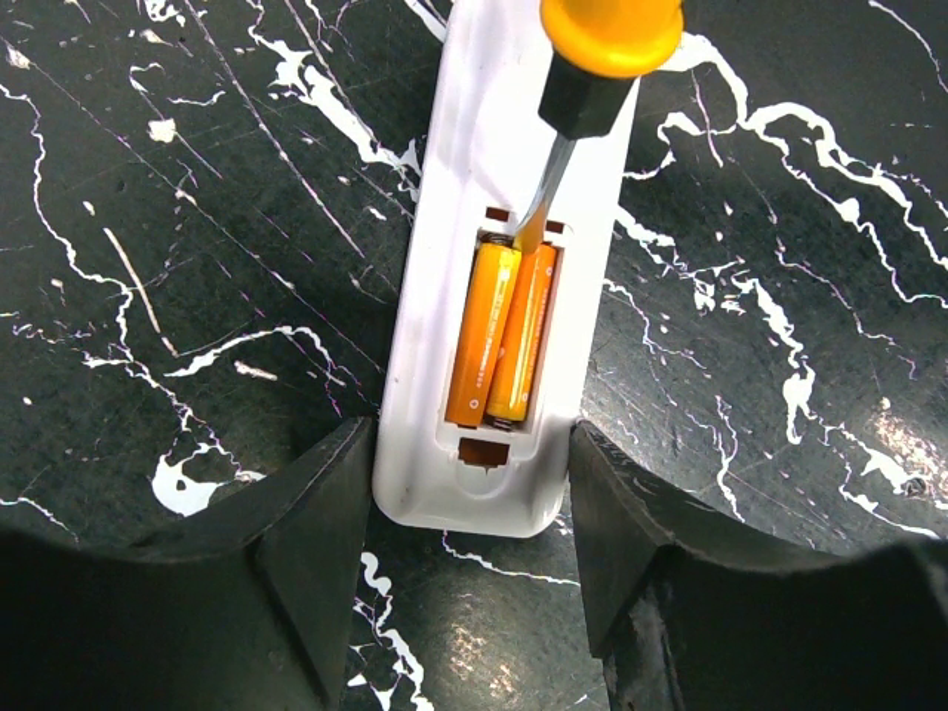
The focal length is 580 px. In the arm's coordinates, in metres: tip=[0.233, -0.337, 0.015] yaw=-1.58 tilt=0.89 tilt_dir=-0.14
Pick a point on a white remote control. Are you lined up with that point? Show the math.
White remote control: pixel (480, 148)
Going straight down, the gripper lands at: (468, 435)
Offset right in the picture ≈ 0.000 m
Offset up in the picture ≈ 0.069 m
Picture right, in the arm's axes = (cos(yaw), sin(yaw)) = (cos(-1.58), sin(-1.58)) = (-0.009, -1.000)
Picture up, in the arm's axes = (-sin(yaw), cos(yaw)) = (1.000, -0.009)
Move = offset right * picture right + offset up * picture up = 0.000 * (-0.009, -1.000) + 0.069 * (1.000, -0.009) = (0.069, -0.001) m
New position = tip + move = (0.233, -0.337) + (0.069, -0.001) = (0.302, -0.338) m
Distance to move = sqrt(0.069^2 + (-0.001)^2) = 0.069 m
Lined up (within 0.02 m)? 0.069 >= 0.02, so no
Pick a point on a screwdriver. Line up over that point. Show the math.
Screwdriver: pixel (605, 45)
Going straight down, the gripper lands at: (468, 435)
Offset right in the picture ≈ 0.005 m
Offset up in the picture ≈ 0.058 m
Picture right, in the arm's axes = (cos(yaw), sin(yaw)) = (cos(-1.58), sin(-1.58)) = (-0.009, -1.000)
Picture up, in the arm's axes = (-sin(yaw), cos(yaw)) = (1.000, -0.009)
Move = offset right * picture right + offset up * picture up = 0.005 * (-0.009, -1.000) + 0.058 * (1.000, -0.009) = (0.058, -0.006) m
New position = tip + move = (0.233, -0.337) + (0.058, -0.006) = (0.291, -0.343) m
Distance to move = sqrt(0.058^2 + (-0.006)^2) = 0.058 m
Lined up before the move (within 0.02 m)? 0.058 >= 0.02, so no
